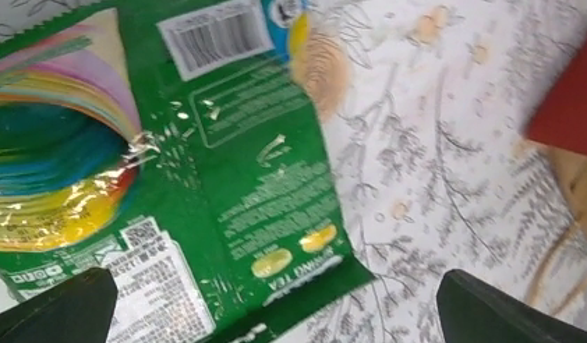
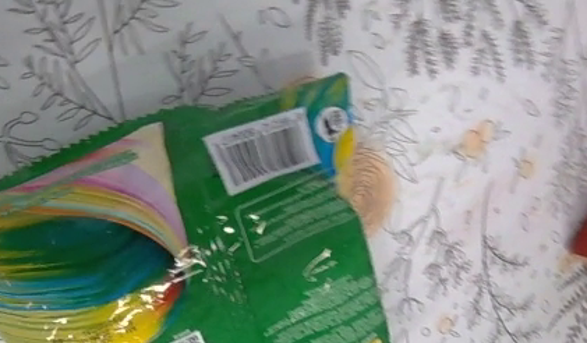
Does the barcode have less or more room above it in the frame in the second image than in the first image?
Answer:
more
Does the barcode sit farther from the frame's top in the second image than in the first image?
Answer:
yes
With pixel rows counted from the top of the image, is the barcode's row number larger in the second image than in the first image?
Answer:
yes
